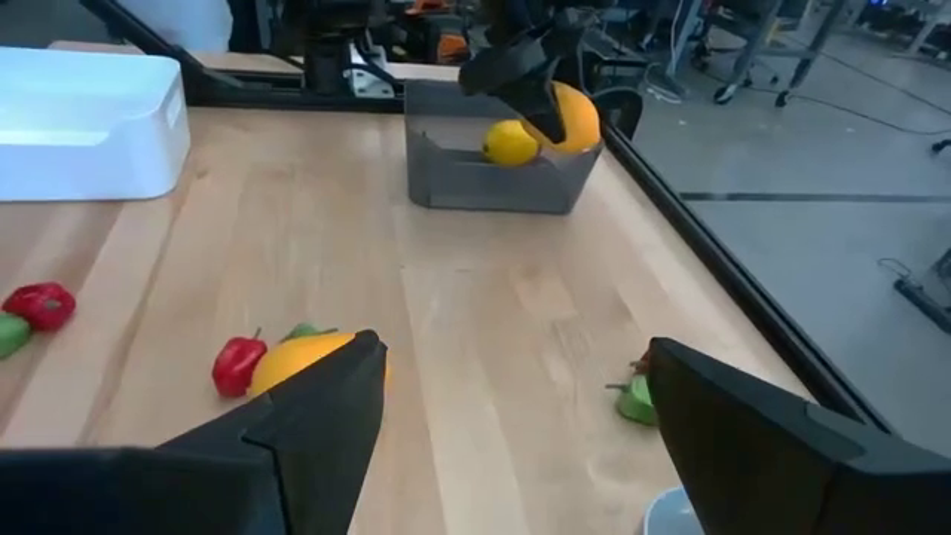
- Do you know how far the fingertips are from the yellow lemon-like fruit at (510, 147)?
A: 0.294m
B: 0.430m
- B: 0.430m
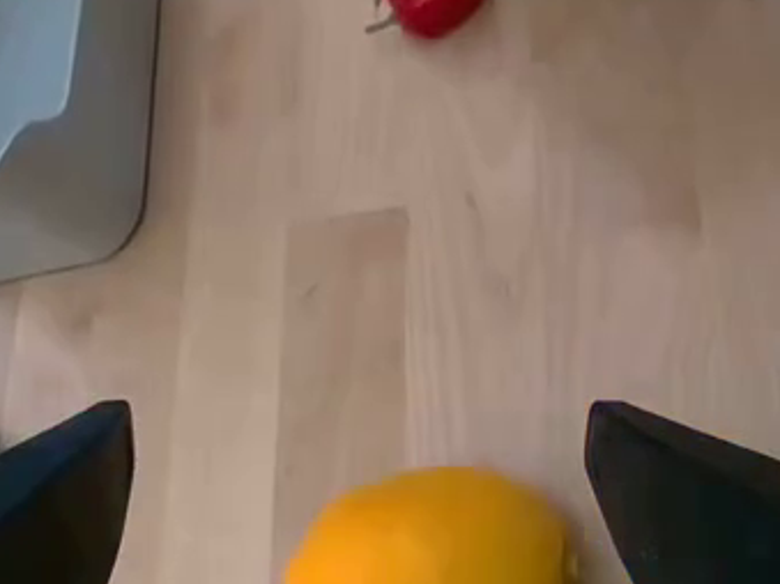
- Do you know how far the fingertips are from the yellow lemon-sized fruit?
A: 0.083m
B: 0.043m
C: 0.023m
D: 0.159m
- A: 0.083m
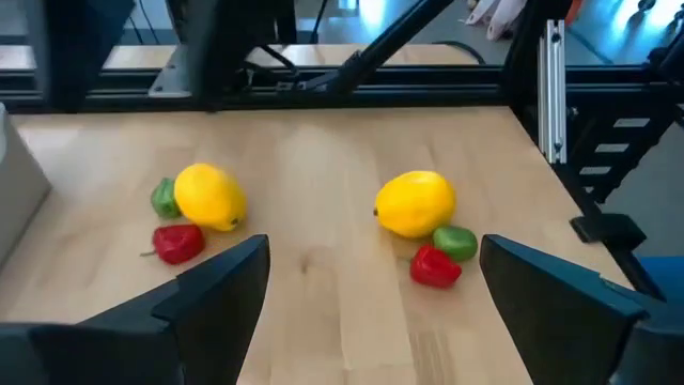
- Do you know how far the fingertips are from the yellow fruit at (417, 197)?
A: 0.169m
B: 0.093m
- A: 0.169m
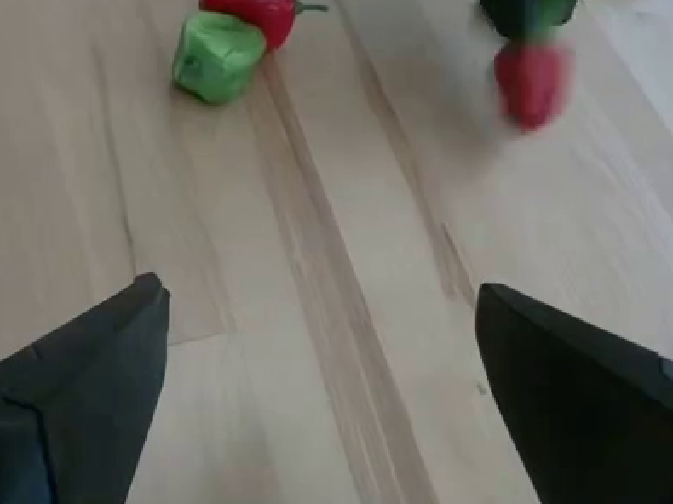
- Do you know how far the fingertips are from the green pepper?
A: 0.114m
B: 0.251m
- A: 0.114m
